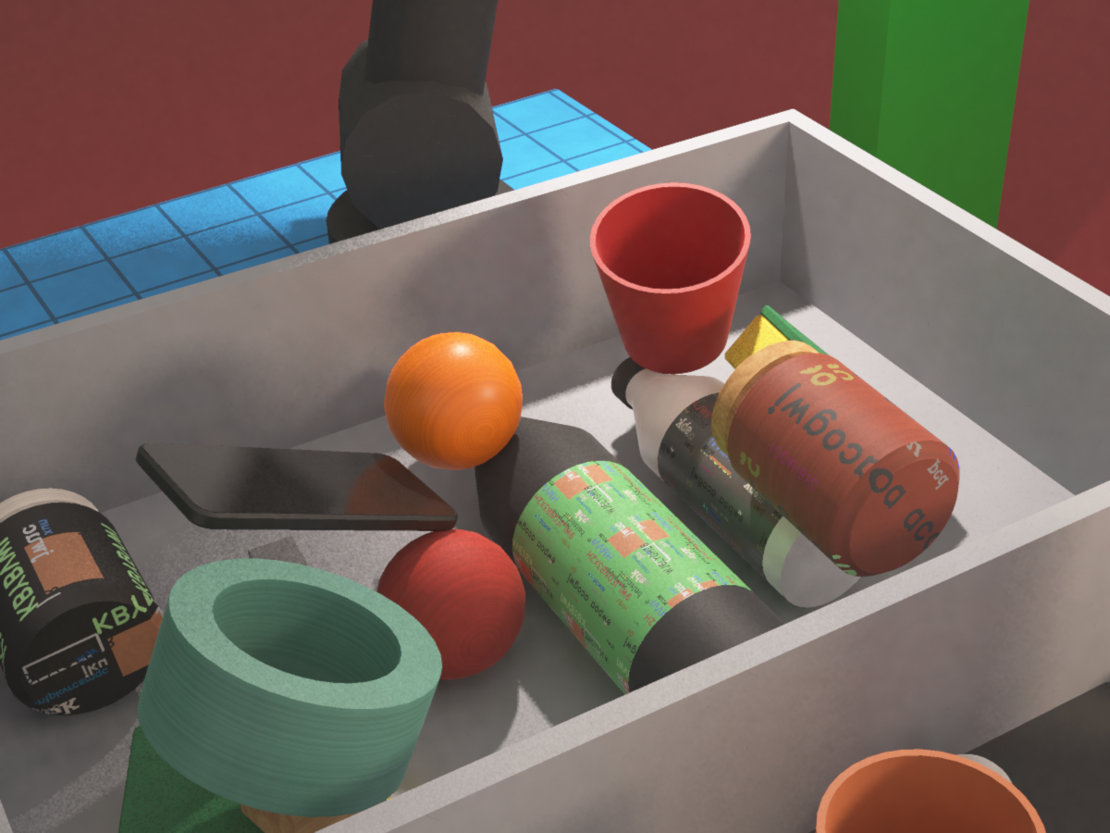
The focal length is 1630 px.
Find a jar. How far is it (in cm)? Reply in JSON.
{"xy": [835, 457], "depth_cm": 72.4}
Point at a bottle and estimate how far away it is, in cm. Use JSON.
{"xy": [611, 556], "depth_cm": 75.9}
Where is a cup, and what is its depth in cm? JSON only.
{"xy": [667, 256], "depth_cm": 93.9}
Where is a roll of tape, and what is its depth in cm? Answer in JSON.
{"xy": [276, 714], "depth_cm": 58.6}
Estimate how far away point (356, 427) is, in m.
0.973
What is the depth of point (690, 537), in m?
0.773
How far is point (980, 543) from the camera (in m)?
0.689
